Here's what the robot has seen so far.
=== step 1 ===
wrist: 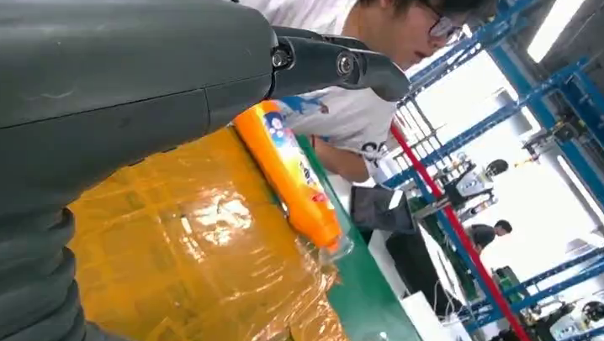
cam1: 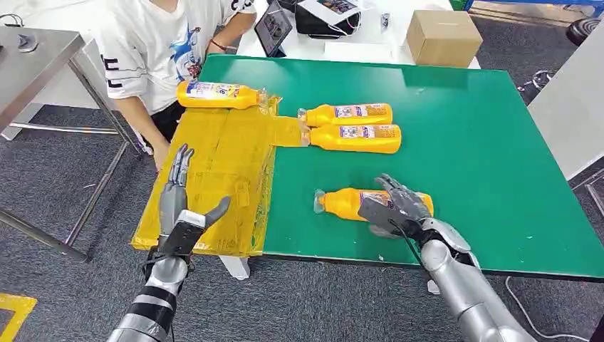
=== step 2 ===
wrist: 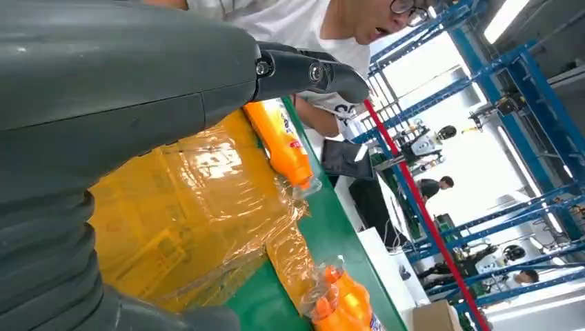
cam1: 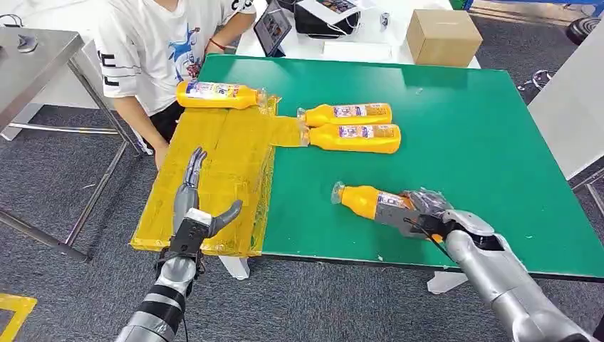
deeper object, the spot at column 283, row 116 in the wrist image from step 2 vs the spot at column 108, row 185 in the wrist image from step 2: the spot at column 283, row 116 in the wrist image from step 2
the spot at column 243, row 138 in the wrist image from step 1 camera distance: 57.0 centimetres
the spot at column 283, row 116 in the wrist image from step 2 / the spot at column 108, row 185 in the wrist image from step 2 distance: 33.9 centimetres
